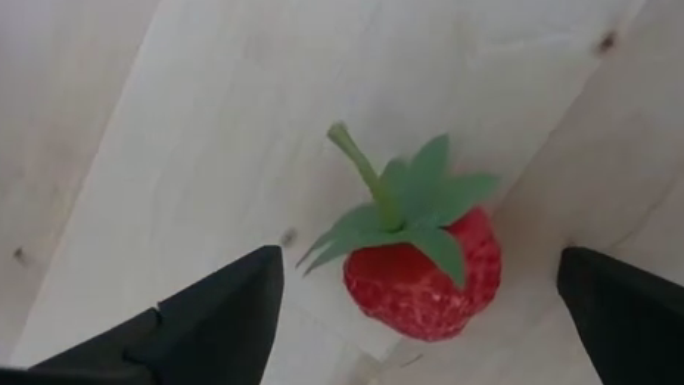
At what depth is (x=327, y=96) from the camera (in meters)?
0.108

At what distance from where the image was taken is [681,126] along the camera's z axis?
9.0 centimetres

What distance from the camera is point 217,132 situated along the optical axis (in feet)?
0.385

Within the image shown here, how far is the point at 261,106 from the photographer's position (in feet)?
0.370

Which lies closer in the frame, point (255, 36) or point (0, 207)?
point (255, 36)

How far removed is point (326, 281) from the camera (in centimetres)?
11.9

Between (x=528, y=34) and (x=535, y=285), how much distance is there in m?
0.055

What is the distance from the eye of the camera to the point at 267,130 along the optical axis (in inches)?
4.48

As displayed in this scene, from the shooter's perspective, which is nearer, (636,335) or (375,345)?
(636,335)

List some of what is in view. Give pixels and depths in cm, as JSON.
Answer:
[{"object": "small red toy strawberry", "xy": [422, 267], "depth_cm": 9.0}]

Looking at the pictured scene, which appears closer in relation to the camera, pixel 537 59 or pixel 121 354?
pixel 121 354

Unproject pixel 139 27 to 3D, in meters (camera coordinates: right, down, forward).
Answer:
(-0.048, -0.039, 0.117)

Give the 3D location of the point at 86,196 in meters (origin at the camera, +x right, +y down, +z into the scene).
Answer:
(-0.067, 0.001, 0.132)

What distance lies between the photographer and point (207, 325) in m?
0.073

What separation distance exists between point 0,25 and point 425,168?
113 mm

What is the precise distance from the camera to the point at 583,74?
93 millimetres

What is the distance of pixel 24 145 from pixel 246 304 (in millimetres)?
88

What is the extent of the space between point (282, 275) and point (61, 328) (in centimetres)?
8.0
